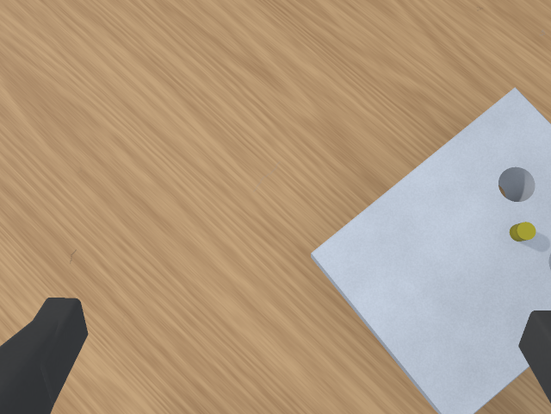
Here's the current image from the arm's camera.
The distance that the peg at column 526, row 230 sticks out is 0.8 centimetres.
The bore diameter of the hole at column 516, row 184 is 1.5 centimetres.
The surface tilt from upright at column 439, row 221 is 90 deg.
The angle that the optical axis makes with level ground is 80 deg.
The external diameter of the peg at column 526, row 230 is 0.7 centimetres.
